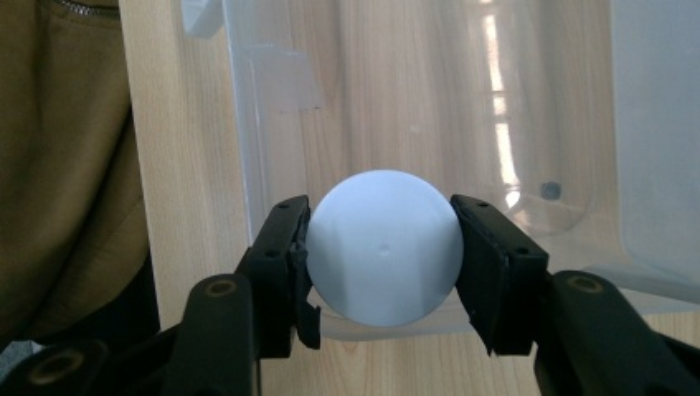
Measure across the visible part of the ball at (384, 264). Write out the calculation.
Real size ≈ 3.9 cm
Edges: (384, 170), (384, 327)
Size in pixels = 327 - 170 = 157 px
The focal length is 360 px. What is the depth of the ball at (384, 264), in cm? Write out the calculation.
Depth = focal length · real size / size in pixels = 360 · 3.9 / 157 = 8.9 cm
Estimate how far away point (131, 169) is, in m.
0.25
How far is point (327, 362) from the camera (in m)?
0.23
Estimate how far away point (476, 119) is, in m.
0.21
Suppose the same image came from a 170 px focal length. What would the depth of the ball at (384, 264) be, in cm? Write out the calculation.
Depth = focal length · real size / size in pixels = 170 · 3.9 / 157 = 4.2 cm
